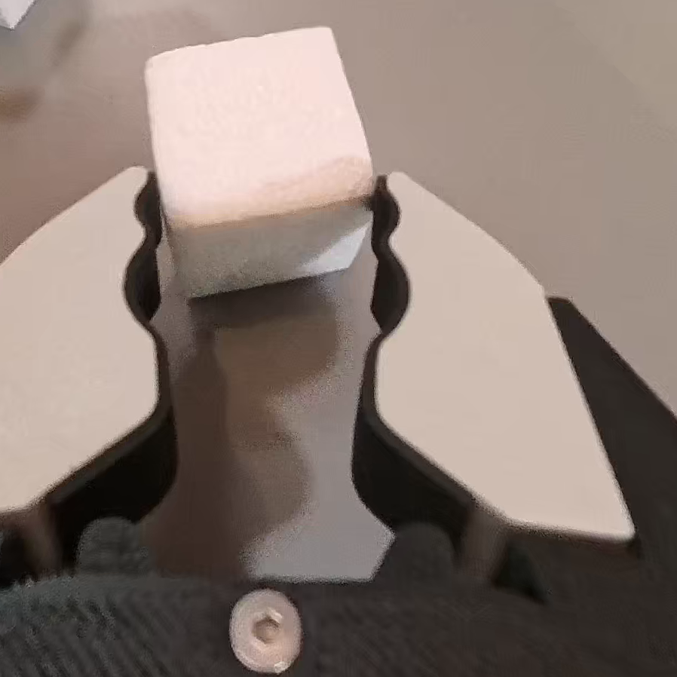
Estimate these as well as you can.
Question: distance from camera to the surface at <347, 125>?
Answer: 13.4 cm

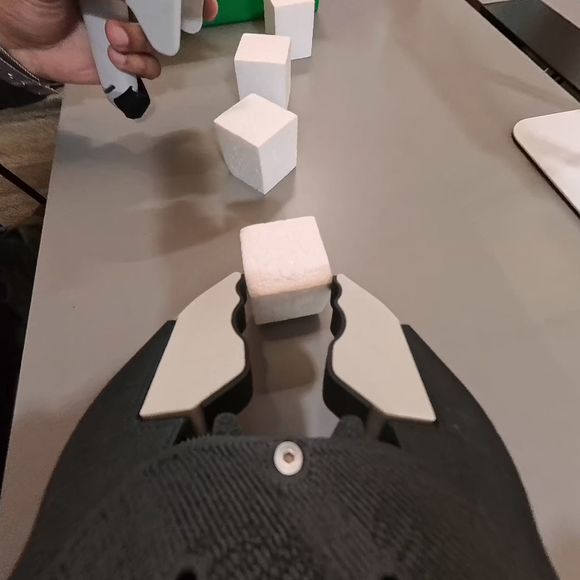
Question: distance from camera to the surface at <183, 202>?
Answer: 22.6 cm

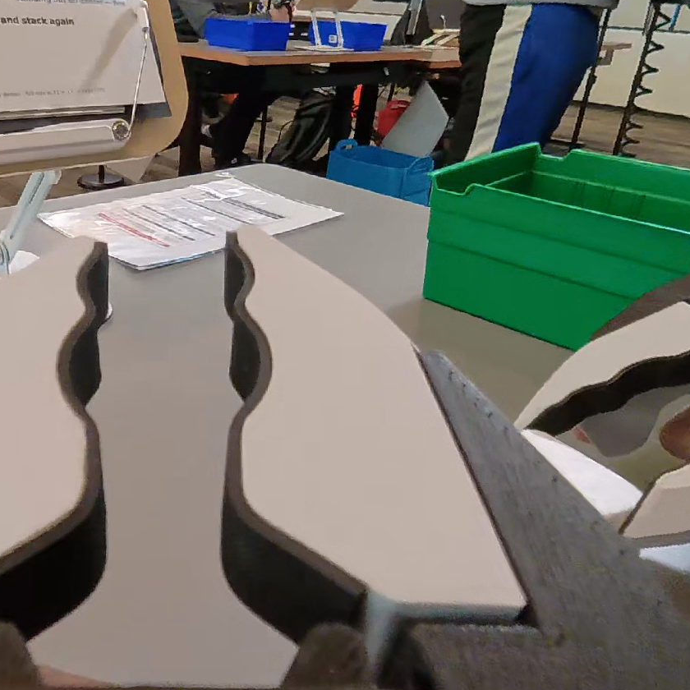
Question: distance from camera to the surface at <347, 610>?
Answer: 6.9 cm

